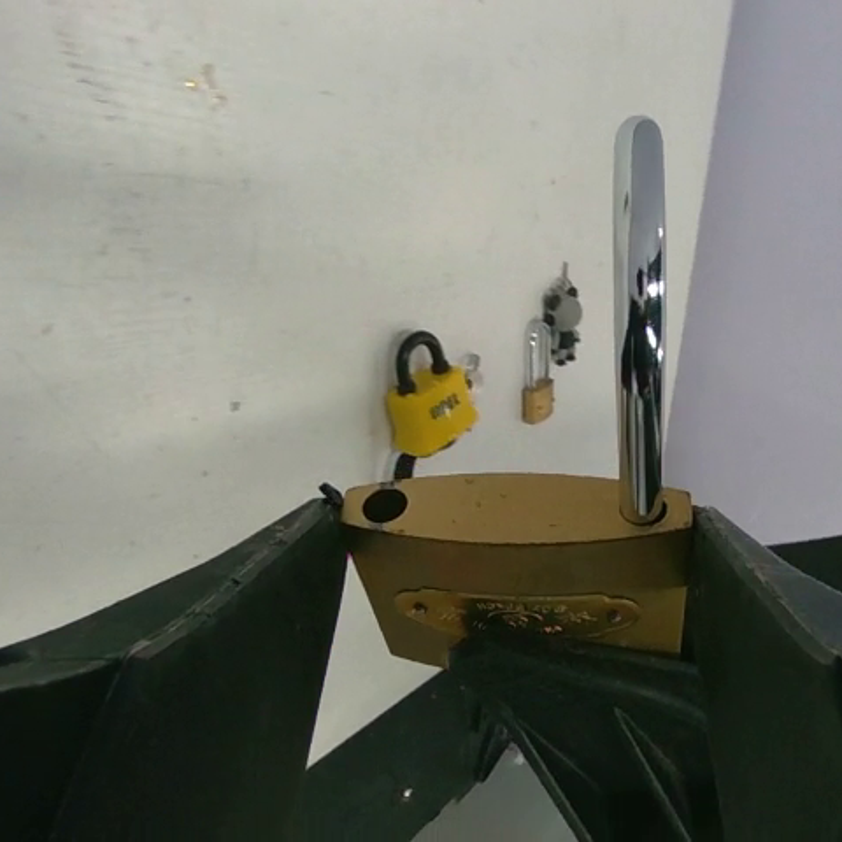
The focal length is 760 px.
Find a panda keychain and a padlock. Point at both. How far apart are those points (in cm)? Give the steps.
Panda keychain: pixel (560, 302), depth ≈ 53.8 cm
Padlock: pixel (430, 407), depth ≈ 41.4 cm
Gap in the image plane ≈ 10.8 cm
Depth gap = 53.8 − 41.4 = 12.4 cm
Distance = √(gap in the image plane² + depth gap²) = √(10.8² + 12.4²) = 16.4 cm
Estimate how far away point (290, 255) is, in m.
0.34
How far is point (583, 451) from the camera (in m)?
0.66
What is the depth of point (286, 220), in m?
0.33
